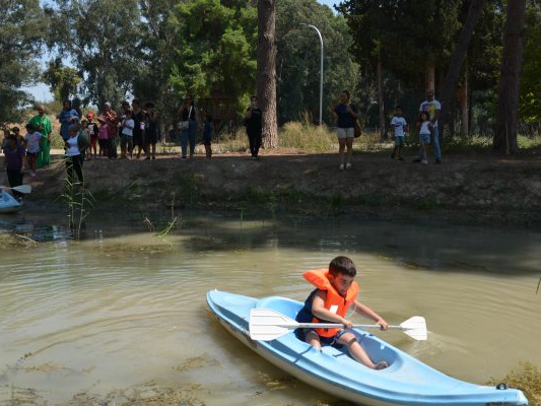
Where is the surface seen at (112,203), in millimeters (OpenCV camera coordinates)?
(-3860, 13, 16558)

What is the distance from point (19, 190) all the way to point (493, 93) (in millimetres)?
24683

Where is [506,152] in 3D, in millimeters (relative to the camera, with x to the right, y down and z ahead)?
(6333, -1347, 18603)

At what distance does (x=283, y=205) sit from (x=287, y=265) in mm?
5667

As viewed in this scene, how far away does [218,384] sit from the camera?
18.7 ft

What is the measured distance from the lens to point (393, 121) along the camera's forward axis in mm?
16383

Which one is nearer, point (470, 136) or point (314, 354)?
point (314, 354)

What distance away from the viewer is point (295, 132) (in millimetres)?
23312

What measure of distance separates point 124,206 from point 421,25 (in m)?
18.1

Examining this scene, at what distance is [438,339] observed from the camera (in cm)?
689

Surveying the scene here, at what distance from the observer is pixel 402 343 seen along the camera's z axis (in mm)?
6833

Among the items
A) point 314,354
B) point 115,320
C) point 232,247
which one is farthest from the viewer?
point 232,247

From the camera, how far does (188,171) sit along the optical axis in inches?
683

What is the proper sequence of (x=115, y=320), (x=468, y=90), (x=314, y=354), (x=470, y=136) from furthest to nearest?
(x=468, y=90)
(x=470, y=136)
(x=115, y=320)
(x=314, y=354)

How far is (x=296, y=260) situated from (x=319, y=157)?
8686 millimetres

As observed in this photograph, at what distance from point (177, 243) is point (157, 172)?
18.8 feet

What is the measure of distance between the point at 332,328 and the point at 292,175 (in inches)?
422

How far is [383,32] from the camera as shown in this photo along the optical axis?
29602 mm

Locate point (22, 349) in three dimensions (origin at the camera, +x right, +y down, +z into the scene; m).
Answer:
(-2.35, 1.39, 6.43)

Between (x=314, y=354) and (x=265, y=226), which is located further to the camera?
(x=265, y=226)

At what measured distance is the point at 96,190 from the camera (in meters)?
16.9

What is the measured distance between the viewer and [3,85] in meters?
46.2

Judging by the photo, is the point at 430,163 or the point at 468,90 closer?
the point at 430,163
